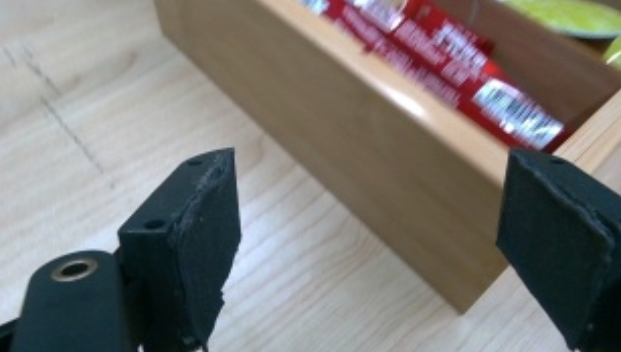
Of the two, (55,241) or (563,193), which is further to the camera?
(55,241)

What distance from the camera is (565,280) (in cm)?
7.7

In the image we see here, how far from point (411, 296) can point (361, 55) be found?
0.317ft

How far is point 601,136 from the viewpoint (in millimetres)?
132

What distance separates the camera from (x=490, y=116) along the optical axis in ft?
0.547

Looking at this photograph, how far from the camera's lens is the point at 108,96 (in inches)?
9.30

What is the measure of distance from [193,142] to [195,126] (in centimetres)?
1.0

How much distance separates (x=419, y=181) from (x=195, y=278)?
0.298ft

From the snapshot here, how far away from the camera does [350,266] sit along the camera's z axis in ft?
0.600

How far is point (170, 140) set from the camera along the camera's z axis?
0.219 metres

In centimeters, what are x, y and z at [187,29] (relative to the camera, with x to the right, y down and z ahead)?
(-6.4, -7.7, 23.7)

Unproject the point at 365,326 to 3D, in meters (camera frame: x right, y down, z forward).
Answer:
(0.021, 0.058, 0.167)

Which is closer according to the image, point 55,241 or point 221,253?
point 221,253

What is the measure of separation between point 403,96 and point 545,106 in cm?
8.1

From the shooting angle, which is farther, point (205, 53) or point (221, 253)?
point (205, 53)

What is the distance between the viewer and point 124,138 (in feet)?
0.718

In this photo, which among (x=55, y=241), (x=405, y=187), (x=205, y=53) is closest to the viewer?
(x=405, y=187)

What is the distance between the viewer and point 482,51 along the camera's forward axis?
0.608 feet

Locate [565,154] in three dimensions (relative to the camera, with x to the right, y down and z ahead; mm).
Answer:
(77, -6, 126)

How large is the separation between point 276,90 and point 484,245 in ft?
0.356

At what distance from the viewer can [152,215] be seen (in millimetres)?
76

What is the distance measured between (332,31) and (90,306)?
12.4 cm

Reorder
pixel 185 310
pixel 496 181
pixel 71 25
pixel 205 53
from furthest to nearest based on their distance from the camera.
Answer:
pixel 71 25
pixel 205 53
pixel 496 181
pixel 185 310
